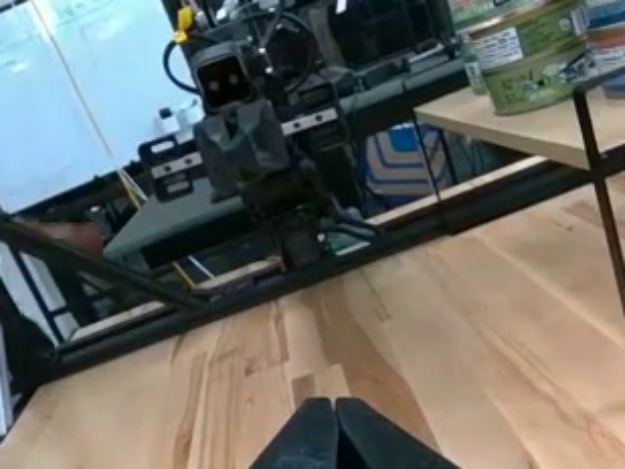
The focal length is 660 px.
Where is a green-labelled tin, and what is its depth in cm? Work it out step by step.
Position in the image: (528, 31)
Edge pixels: (517, 8), (534, 55)
Size in pixels = sqrt((534 - 517)^2 + (55 - 8)^2) = 50 px
Physical size: about 3.4 cm
Depth = focal length * physical size / size in pixels = 660 * 3.4 / 50 = 44.9 cm
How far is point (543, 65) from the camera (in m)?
0.45
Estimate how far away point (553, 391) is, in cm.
40.8
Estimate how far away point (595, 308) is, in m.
0.48
